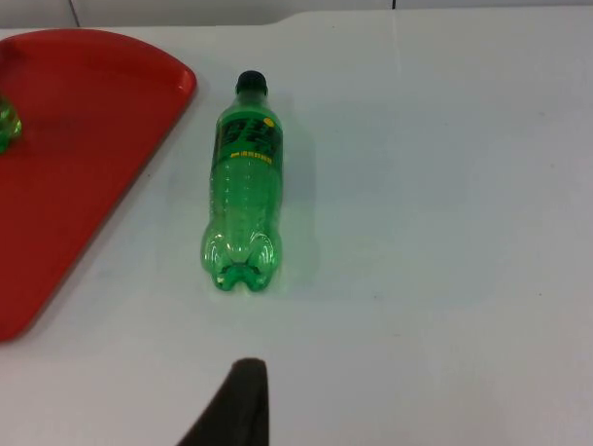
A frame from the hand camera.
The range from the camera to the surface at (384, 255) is 488 mm.
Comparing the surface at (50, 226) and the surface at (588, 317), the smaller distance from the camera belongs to the surface at (588, 317).
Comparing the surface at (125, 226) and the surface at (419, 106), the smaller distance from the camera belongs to the surface at (125, 226).
